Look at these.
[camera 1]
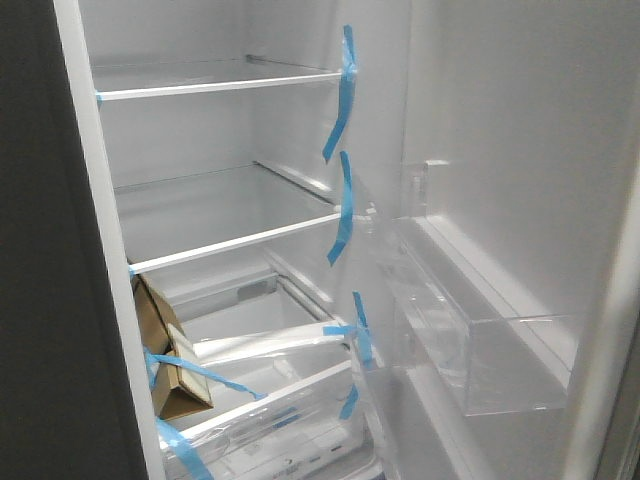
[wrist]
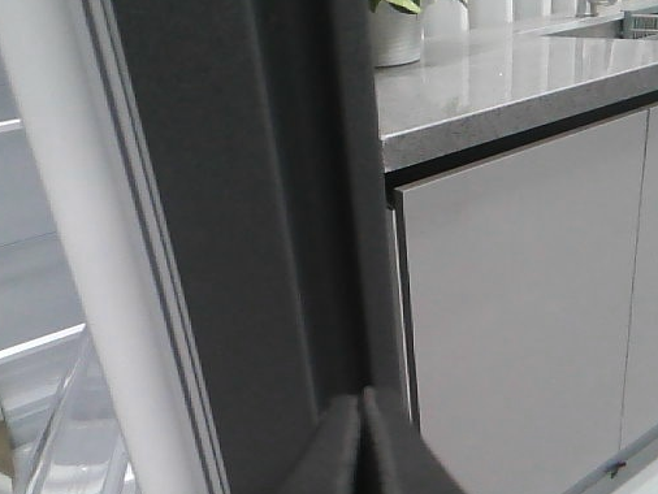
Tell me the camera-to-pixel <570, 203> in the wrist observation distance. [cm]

89.0 cm

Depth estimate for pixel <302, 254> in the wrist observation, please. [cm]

19.7 cm

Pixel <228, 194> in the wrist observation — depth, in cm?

17.9 cm

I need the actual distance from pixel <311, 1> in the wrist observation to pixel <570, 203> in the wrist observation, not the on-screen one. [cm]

78.9 cm

